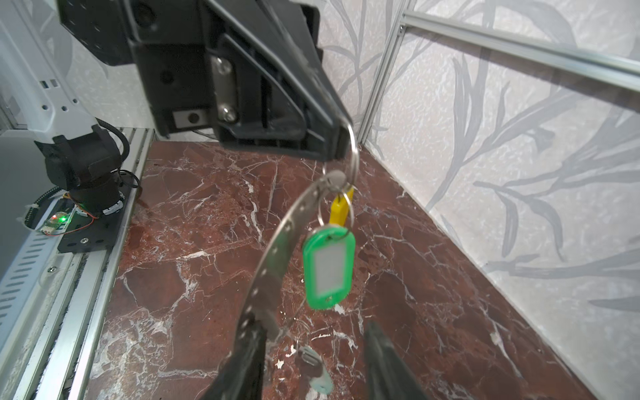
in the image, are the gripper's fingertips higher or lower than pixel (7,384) higher
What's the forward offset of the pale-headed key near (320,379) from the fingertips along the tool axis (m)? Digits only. 0.111
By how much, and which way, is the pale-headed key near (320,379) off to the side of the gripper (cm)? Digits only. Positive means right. +1.4
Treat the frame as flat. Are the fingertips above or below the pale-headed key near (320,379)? above
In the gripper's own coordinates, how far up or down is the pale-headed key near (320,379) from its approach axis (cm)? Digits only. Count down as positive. +25.5
